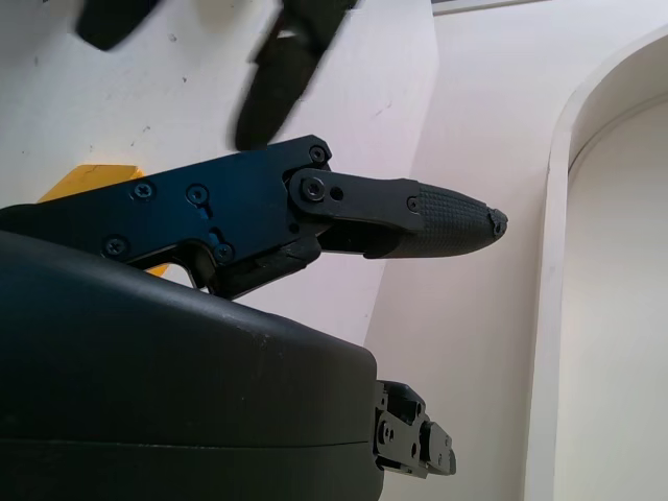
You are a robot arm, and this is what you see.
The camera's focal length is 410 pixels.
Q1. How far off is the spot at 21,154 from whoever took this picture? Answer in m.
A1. 0.192m

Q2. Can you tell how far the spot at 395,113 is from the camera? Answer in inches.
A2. 24.5in

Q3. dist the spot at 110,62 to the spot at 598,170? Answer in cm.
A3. 92.7cm

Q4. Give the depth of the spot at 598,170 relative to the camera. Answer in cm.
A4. 86.0cm

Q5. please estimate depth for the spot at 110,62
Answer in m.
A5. 0.220m

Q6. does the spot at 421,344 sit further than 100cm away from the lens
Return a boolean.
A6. false

